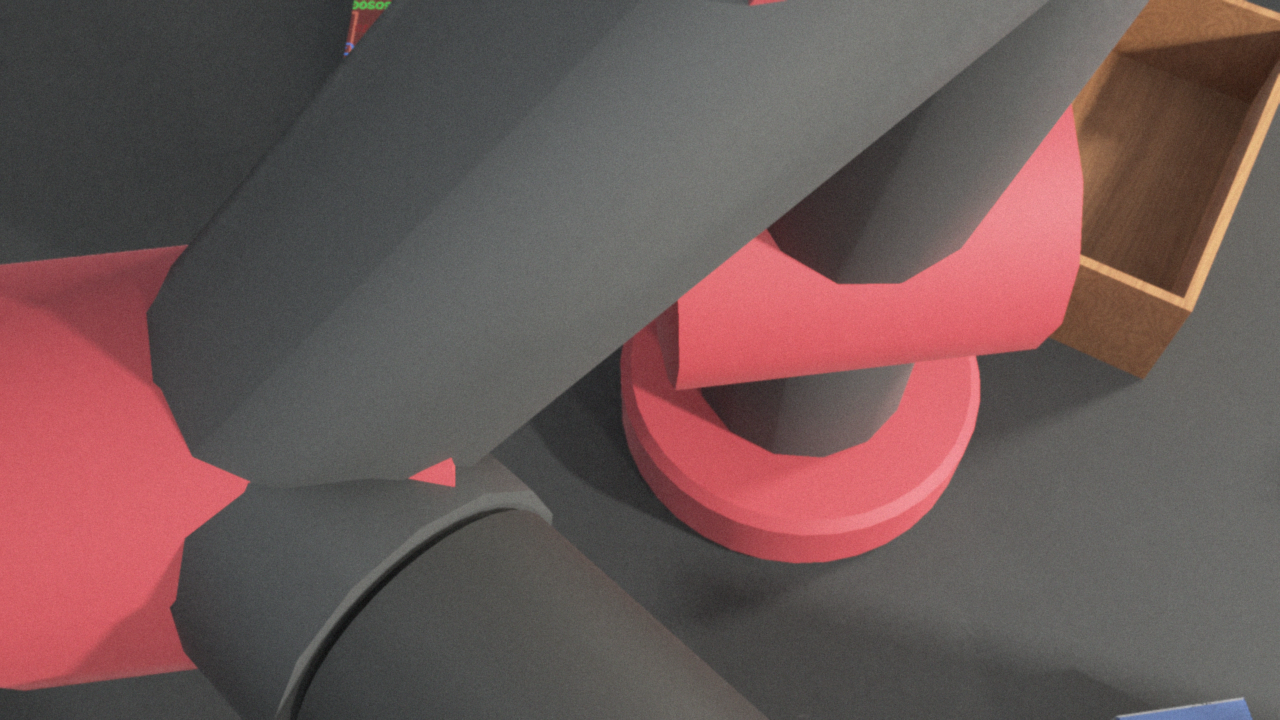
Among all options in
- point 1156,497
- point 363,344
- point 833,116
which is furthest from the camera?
point 1156,497

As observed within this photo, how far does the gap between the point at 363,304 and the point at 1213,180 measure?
452mm

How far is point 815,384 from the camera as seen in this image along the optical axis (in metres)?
0.40

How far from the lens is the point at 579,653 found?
239 mm

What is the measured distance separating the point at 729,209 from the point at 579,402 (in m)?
0.30

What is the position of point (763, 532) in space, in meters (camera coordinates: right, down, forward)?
(0.044, 0.061, 0.443)

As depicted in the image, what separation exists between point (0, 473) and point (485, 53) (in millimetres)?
139

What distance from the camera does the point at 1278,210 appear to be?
548 mm

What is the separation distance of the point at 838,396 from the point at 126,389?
0.23m

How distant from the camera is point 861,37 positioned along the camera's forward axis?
185mm

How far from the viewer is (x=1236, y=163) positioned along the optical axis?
514 mm

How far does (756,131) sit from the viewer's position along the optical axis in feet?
0.65

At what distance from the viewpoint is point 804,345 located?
354 millimetres

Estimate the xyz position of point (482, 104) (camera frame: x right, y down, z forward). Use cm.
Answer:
(-2.6, -4.2, 20.3)

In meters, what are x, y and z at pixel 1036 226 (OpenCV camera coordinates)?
(0.108, -0.036, 0.339)

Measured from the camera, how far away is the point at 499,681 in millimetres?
234

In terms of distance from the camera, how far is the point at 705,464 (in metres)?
0.45

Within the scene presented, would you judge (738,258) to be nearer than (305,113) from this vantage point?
No

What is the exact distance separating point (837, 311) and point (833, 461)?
116 millimetres

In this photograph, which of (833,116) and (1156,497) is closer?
(833,116)

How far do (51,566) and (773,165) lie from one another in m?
0.17

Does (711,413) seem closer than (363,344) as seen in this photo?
No

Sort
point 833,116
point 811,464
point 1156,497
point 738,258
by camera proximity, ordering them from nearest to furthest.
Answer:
point 833,116 → point 738,258 → point 811,464 → point 1156,497
